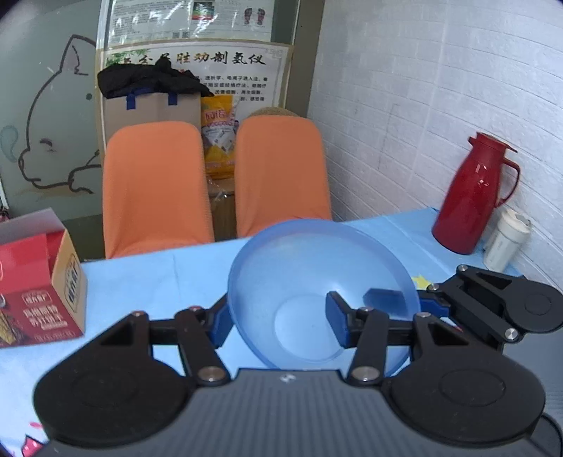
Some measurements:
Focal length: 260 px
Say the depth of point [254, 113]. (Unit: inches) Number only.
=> 46.2
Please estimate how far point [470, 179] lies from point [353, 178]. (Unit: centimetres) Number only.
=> 61.1
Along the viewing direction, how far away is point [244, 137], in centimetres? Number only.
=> 84.0
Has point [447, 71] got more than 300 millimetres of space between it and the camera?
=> yes
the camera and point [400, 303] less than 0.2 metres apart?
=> yes
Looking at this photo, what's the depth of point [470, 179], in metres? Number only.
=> 0.486
